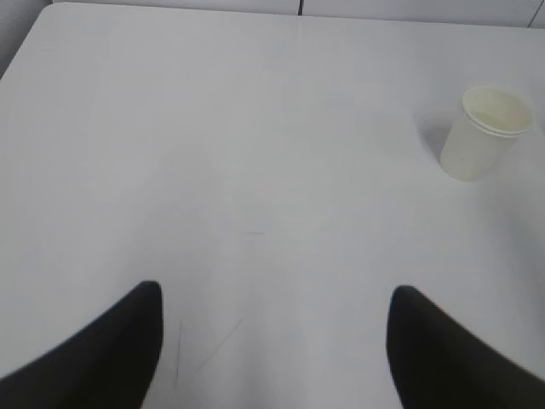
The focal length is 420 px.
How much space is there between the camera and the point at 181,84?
53.2 centimetres

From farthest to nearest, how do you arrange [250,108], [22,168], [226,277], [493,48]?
[493,48]
[250,108]
[22,168]
[226,277]

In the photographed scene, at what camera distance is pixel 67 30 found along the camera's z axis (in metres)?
0.591

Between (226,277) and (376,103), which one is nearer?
(226,277)

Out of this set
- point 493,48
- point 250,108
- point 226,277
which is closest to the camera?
point 226,277

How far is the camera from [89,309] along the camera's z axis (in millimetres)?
344

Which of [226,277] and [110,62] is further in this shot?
[110,62]

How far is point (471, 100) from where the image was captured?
0.425 metres

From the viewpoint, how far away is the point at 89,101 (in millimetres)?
500

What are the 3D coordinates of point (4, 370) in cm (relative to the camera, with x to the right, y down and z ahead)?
(-19.8, 13.3, 31.2)

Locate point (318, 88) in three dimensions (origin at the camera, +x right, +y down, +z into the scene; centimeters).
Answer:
(5.9, -13.3, 54.5)

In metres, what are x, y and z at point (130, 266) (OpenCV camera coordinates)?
(-0.125, 0.066, 0.370)

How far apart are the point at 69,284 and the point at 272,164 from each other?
0.743ft

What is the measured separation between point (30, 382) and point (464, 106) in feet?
1.396

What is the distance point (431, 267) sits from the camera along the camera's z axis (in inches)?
15.32

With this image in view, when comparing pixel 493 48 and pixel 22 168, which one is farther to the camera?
pixel 493 48

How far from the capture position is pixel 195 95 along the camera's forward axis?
521mm

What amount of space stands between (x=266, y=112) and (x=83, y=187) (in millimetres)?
223

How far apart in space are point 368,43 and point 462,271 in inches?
14.69

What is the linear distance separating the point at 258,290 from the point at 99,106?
0.299 m

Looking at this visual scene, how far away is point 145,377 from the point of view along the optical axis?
3.80 inches

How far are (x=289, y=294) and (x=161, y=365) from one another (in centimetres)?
11.6

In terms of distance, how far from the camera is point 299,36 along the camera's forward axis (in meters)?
0.619
